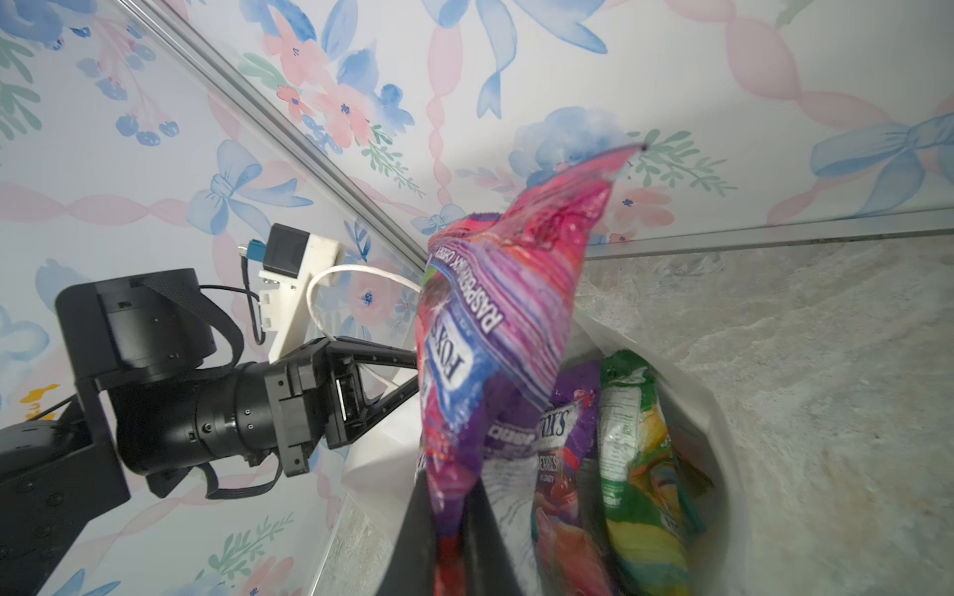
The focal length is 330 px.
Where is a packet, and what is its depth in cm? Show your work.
Location: (505, 263)
Endpoints: (415, 331), (555, 377)
Size in the image = √((555 - 415)² + (377 - 331)²) = 147 px
Real size ≈ 3.7 cm
Distance = focal length · real size / size in the image = 330 · 3.7 / 147 = 8.3 cm
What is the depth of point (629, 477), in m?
0.209
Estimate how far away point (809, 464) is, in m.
0.288
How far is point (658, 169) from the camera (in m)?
0.401
